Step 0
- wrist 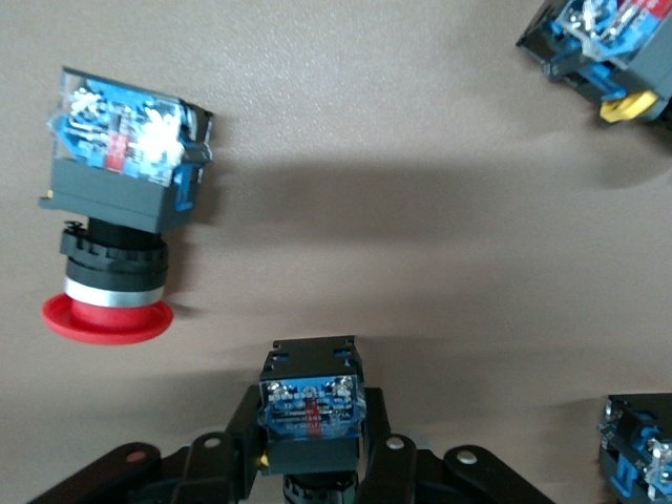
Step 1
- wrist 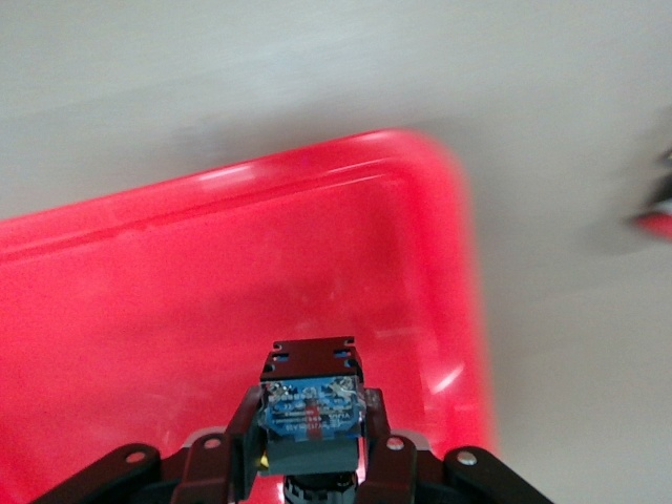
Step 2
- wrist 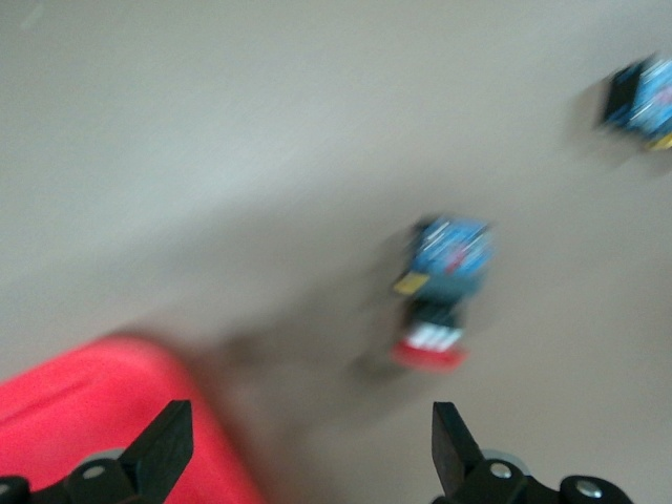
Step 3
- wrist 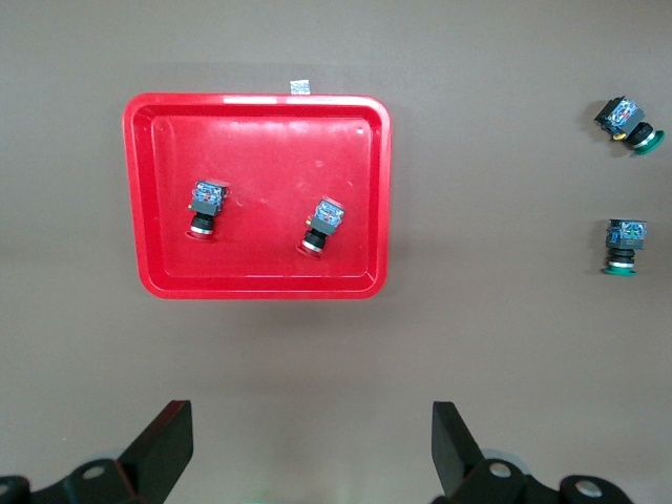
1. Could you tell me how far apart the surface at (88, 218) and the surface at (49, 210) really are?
~52 mm
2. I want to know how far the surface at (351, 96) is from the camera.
~500 mm
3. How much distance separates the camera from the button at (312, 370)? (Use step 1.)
~138 mm
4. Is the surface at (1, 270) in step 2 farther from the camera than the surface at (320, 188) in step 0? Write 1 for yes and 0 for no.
1
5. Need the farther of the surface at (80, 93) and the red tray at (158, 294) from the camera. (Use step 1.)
the red tray at (158, 294)
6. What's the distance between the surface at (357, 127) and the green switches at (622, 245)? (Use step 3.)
~397 mm
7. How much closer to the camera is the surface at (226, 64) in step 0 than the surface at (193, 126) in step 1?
62 mm
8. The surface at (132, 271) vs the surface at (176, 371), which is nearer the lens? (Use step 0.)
the surface at (132, 271)
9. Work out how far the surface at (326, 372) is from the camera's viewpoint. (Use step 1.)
~136 mm
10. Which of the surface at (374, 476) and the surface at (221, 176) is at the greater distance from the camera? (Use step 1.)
the surface at (221, 176)
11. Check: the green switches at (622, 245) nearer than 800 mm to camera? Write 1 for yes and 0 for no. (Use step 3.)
1
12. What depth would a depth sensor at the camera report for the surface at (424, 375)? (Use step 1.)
~255 mm
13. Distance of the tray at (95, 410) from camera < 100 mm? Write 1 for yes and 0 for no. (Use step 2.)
0
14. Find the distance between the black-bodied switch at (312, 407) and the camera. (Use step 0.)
~136 mm
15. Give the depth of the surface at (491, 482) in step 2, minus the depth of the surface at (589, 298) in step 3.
-499 mm
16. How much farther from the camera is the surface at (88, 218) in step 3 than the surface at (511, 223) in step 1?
323 mm
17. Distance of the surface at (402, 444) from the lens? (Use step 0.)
~116 mm
